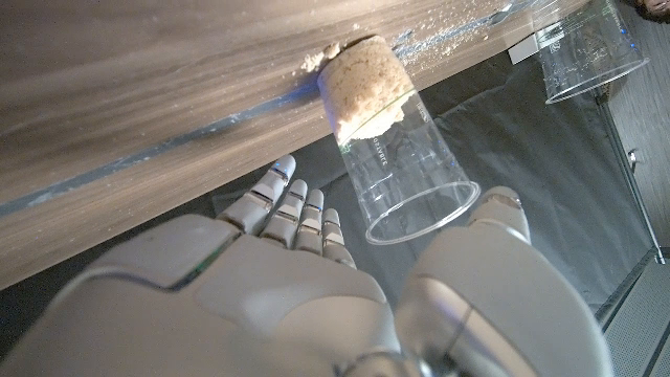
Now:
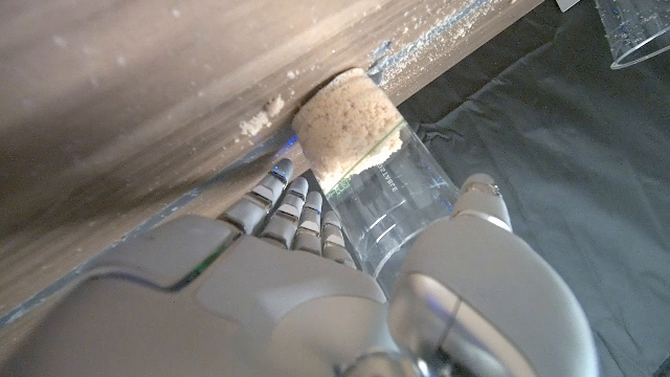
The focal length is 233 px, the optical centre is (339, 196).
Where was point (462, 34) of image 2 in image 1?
[447, 52]
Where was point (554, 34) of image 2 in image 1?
[506, 79]
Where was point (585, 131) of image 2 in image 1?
[521, 161]
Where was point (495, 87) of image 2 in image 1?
[460, 111]
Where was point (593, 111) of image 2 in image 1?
[527, 146]
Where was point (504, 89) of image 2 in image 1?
[466, 114]
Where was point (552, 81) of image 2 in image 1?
[501, 116]
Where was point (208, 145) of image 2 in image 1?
[280, 66]
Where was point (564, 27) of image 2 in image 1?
[513, 76]
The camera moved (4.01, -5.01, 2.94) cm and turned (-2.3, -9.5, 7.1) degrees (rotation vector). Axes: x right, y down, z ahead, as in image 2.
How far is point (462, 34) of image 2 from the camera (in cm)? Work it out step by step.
In image 1: (447, 52)
Lens distortion: small, but non-square pixels can throw off triangulation
Depth by eye ≈ 25.8 cm
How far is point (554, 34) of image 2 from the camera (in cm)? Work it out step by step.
In image 1: (506, 79)
Lens distortion: small, but non-square pixels can throw off triangulation
Depth by eye ≈ 55.0 cm
